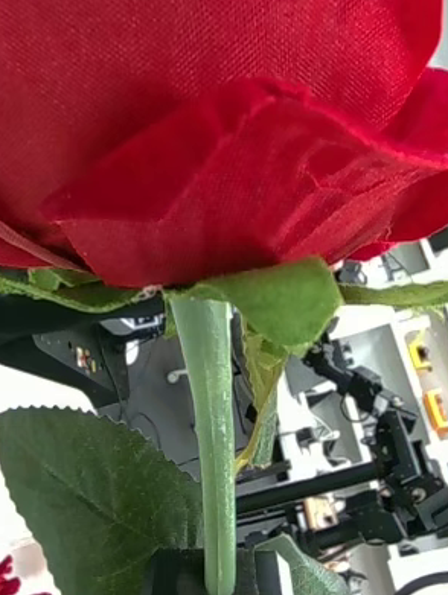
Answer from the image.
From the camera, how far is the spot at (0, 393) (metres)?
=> 0.730 meters
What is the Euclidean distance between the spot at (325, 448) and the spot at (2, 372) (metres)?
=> 2.583 meters
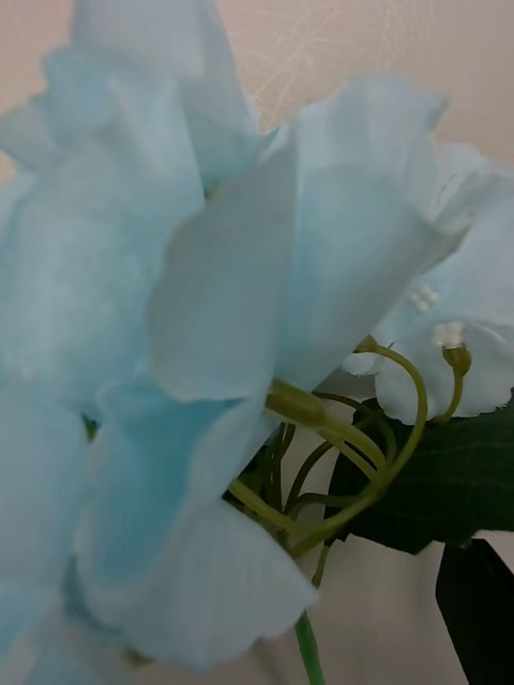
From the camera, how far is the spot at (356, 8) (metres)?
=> 0.125 meters
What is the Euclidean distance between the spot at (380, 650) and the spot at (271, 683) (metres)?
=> 0.036 meters
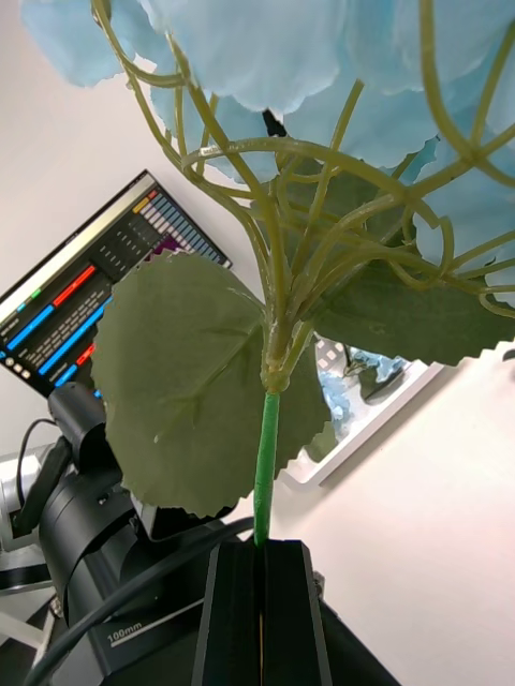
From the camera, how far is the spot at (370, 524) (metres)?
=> 0.586 meters
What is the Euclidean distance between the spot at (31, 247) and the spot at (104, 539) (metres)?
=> 2.109 meters
